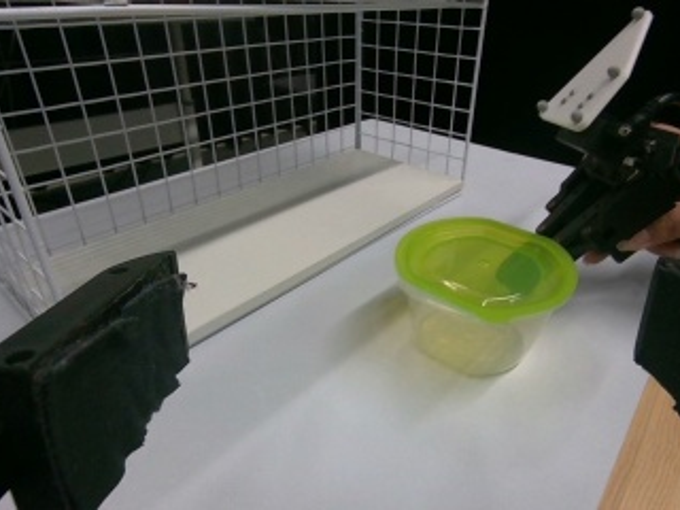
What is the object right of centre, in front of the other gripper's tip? A plastic food container
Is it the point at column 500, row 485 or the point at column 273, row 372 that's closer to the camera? The point at column 500, row 485.
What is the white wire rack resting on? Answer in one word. Table
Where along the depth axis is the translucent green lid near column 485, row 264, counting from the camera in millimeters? 287 mm.
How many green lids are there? One
